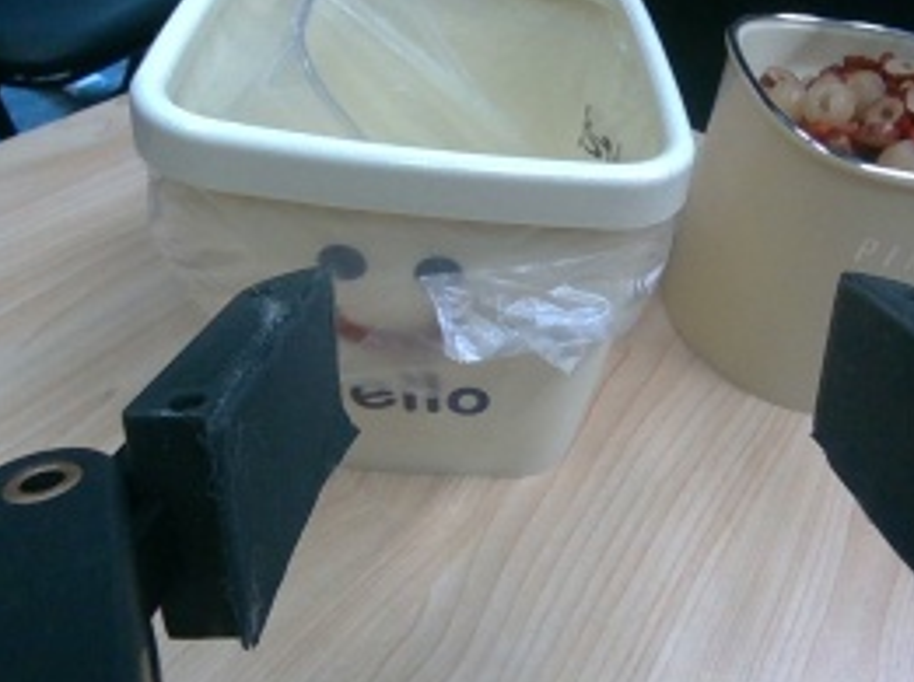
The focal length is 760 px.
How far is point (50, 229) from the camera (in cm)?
36.6
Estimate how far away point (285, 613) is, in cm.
24.8
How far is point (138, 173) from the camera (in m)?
0.41
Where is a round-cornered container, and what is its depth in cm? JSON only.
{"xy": [492, 250], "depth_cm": 21.1}
